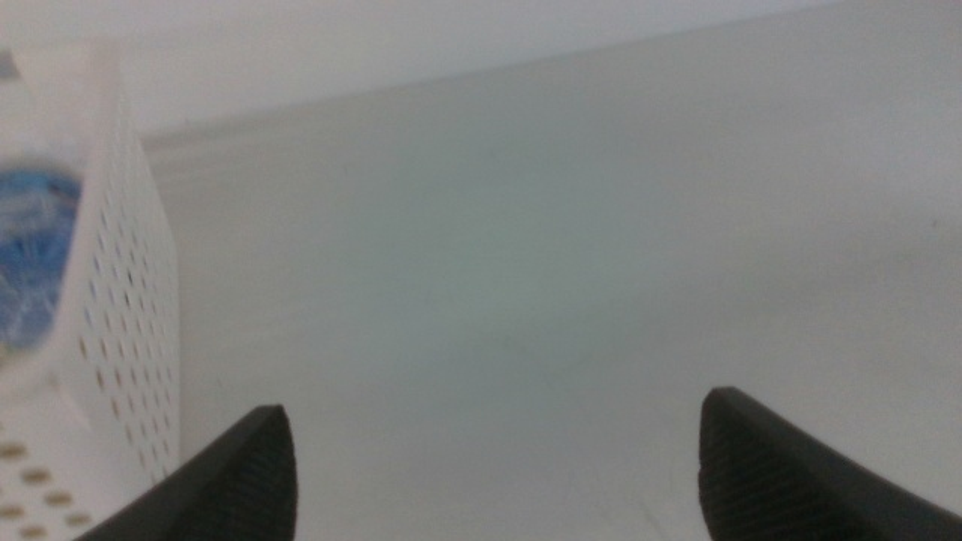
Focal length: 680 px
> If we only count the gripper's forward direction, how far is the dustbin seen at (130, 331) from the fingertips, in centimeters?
15.7 cm
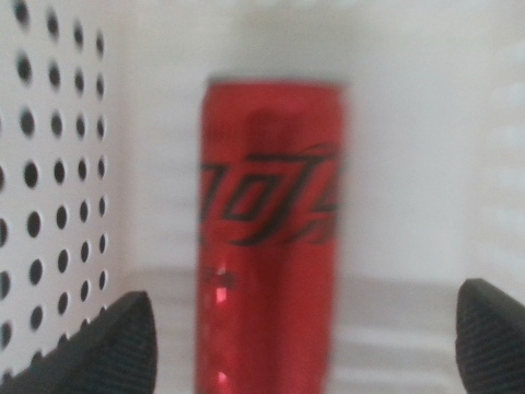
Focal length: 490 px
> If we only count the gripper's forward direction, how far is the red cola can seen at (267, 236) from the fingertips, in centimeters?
6.6 cm
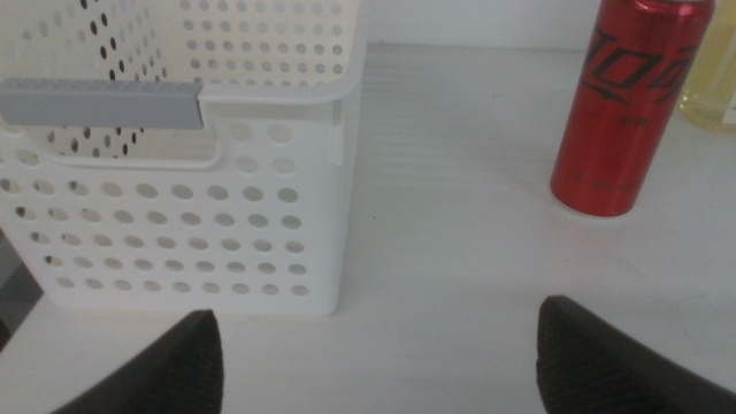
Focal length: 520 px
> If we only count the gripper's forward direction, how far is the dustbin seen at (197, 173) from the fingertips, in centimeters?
10.1 cm
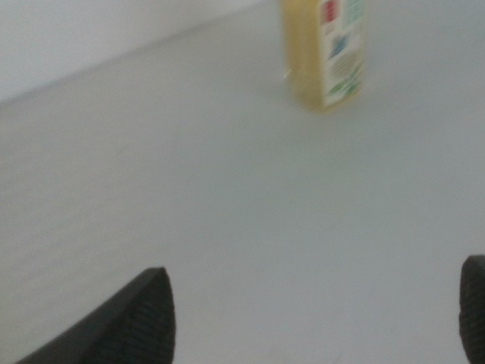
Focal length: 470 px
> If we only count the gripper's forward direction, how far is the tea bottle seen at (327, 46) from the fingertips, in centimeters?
27.8 cm
